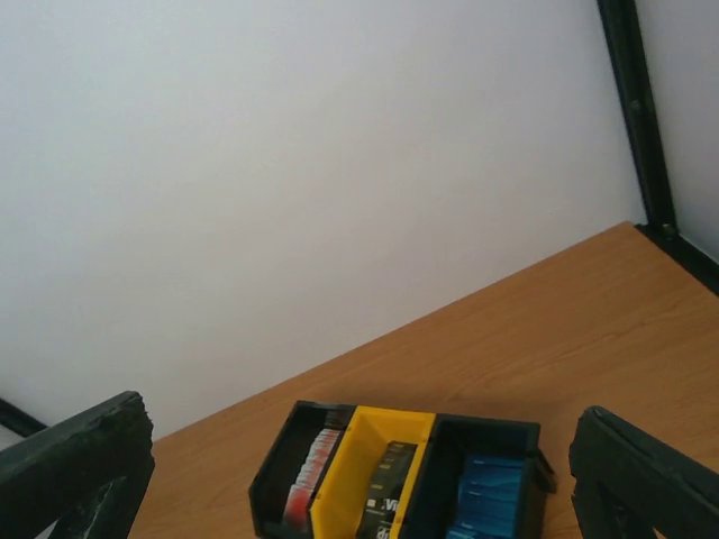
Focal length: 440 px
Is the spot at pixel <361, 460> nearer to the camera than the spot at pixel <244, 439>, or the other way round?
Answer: the spot at pixel <361, 460>
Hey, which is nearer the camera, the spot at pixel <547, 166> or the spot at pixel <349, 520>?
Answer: the spot at pixel <349, 520>
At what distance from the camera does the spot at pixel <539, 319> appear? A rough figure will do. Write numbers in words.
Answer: sixty-three centimetres
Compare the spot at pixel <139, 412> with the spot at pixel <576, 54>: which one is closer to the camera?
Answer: the spot at pixel <139, 412>
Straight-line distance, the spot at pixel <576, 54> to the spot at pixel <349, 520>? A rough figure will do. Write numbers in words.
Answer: sixty-five centimetres
